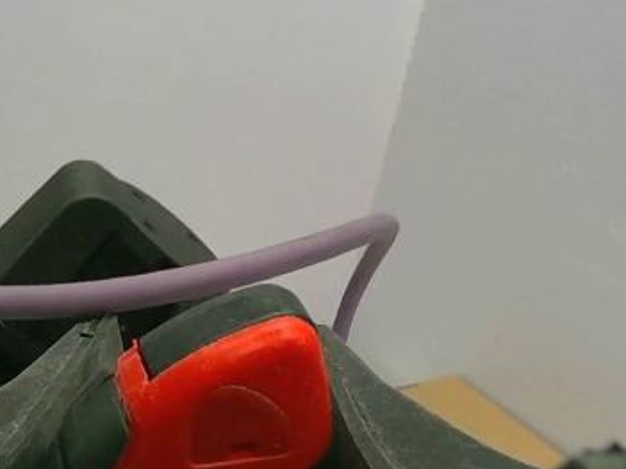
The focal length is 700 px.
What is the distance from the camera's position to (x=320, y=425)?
8.8 centimetres

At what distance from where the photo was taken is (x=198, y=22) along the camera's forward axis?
625mm

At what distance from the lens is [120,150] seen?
0.626 metres

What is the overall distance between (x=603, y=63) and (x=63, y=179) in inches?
22.08

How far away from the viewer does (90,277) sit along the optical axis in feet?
0.705

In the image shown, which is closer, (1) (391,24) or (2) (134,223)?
(2) (134,223)

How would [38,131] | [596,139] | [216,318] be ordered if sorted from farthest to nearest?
[596,139]
[38,131]
[216,318]

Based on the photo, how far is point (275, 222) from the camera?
0.785m

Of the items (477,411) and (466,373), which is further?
(466,373)

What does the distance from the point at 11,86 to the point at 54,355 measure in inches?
19.25

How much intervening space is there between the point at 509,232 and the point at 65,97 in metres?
0.453

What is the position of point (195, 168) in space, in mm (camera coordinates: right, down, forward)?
(-117, -65, 687)

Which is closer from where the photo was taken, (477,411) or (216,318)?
(216,318)

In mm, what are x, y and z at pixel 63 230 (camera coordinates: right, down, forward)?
(-76, -1, 206)

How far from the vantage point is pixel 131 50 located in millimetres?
594

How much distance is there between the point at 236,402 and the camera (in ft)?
0.268

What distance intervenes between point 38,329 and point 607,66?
1.905 feet

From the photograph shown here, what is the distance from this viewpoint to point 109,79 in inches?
23.34

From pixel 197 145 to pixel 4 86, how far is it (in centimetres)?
19.5

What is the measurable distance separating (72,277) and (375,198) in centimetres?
67.7

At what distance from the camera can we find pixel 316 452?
0.090 metres

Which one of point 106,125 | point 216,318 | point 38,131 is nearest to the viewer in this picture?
point 216,318

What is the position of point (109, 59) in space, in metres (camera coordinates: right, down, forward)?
(-0.174, -0.150, 0.586)
